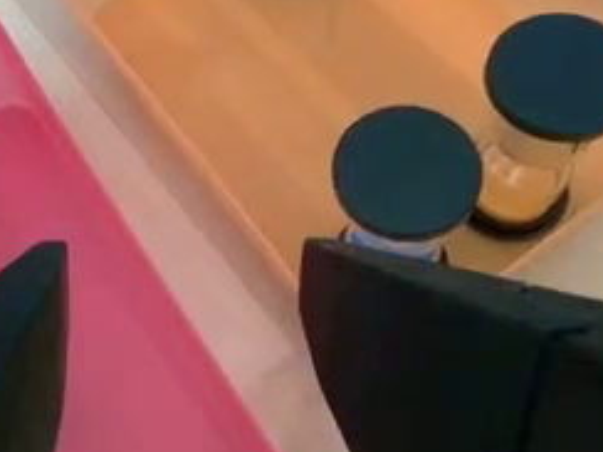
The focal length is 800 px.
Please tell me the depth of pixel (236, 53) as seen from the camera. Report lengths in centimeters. 40.5 centimeters
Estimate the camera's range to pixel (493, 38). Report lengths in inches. 15.9 inches
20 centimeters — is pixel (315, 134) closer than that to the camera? No
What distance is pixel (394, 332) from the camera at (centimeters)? 8.4 centimeters
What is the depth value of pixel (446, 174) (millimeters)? 269 millimeters
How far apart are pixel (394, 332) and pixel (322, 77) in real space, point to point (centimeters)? 32.6 centimeters
